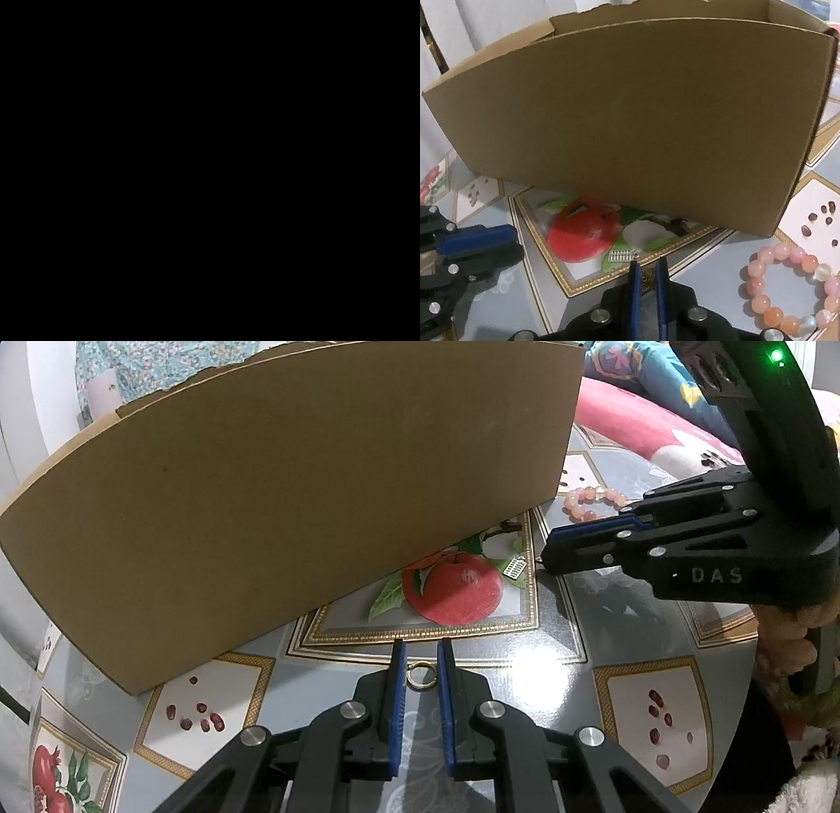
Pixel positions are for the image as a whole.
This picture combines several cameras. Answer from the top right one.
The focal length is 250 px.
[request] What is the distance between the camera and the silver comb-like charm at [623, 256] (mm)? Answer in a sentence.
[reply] The camera sees the silver comb-like charm at [623, 256] at a depth of 137 mm.
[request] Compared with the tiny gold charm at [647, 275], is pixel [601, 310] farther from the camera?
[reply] No
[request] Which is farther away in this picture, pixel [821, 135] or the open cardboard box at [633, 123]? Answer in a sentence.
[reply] Between pixel [821, 135] and the open cardboard box at [633, 123], the more distant from the lens is pixel [821, 135].
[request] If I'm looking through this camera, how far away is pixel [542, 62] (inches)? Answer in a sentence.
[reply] The camera is separated from pixel [542, 62] by 3.8 in.
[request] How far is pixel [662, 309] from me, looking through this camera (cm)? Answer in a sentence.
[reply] From where the picture was taken, pixel [662, 309] is about 7.6 cm away.
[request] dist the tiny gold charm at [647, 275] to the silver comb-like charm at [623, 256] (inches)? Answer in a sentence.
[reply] As the crow flies, the tiny gold charm at [647, 275] to the silver comb-like charm at [623, 256] is 0.7 in.
